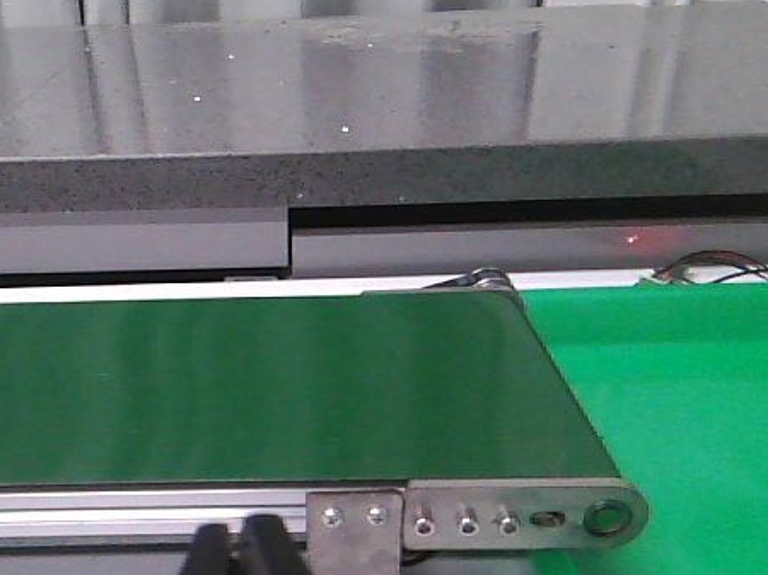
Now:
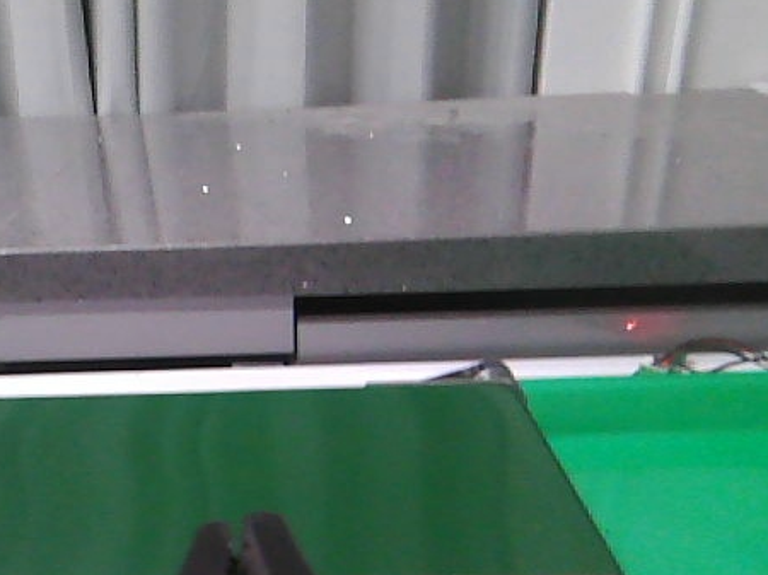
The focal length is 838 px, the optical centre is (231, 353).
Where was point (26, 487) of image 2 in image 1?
[14, 390]
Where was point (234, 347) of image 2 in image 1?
[227, 260]
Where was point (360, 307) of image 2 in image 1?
[357, 220]
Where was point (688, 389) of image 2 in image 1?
[688, 301]
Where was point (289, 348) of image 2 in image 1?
[283, 262]
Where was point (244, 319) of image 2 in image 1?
[238, 232]
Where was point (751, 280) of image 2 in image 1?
[757, 191]
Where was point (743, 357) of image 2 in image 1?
[745, 269]
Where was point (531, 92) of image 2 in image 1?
[536, 4]
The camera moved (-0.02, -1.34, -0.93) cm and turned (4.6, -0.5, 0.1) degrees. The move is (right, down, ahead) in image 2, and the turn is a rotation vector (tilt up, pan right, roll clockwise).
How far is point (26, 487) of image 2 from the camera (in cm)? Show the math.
Match in image 1: (14, 390)
Lens distortion: small
Without the rotation = (14, 390) rotated by (-4.6, 0.5, -0.1) degrees = (20, 458)
Parallax in y = 458 - 487 = -29 px
Pixels from centre = 458 - 353 = 105 px
Depth = (focal length × move down - pixels from centre × move ahead) / parallax = (838 × (-1.34) - 105 × (-0.93)) / (-29) = (-1122.92 - (-97.65)) / (-29) = -1025.27 / (-29) = 35.4 cm
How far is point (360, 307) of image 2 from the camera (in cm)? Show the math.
Match in image 1: (357, 220)
Lens distortion: small
Without the rotation = (357, 220) rotated by (-4.6, 0.5, -0.1) degrees = (363, 288)
Parallax in y = 288 - 307 = -19 px
Pixels from centre = 288 - 353 = -65 px
Depth = (focal length × move down - pixels from centre × move ahead) / parallax = (838 × (-1.34) - (-65) × (-0.93)) / (-19) = (-1122.92 - 60.45) / (-19) = -1183.37 / (-19) = 62.3 cm
